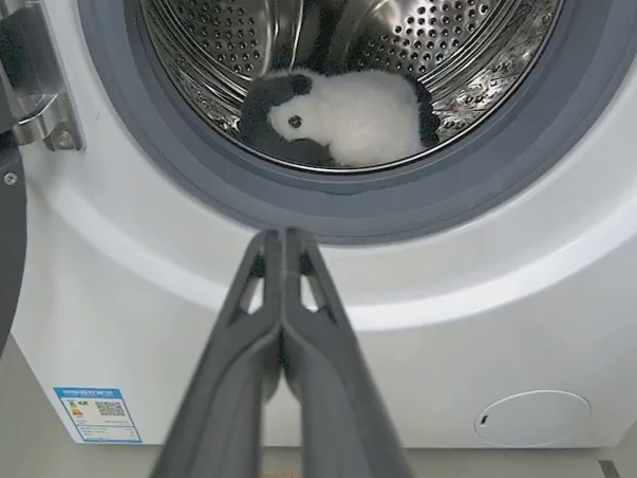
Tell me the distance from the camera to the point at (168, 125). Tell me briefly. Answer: Its depth is about 0.349 meters.
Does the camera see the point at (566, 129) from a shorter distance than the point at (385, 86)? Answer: yes
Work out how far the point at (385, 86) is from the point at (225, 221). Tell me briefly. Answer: Around 0.259 meters.
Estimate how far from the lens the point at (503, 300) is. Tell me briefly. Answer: It's roughly 0.428 meters from the lens.
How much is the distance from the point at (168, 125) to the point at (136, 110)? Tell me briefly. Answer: About 0.023 meters apart.
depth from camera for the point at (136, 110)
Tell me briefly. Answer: I'd estimate 0.337 meters.
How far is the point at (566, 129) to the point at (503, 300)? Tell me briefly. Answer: They're about 0.148 meters apart.
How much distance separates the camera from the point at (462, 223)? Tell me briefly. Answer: It's about 0.402 meters away.
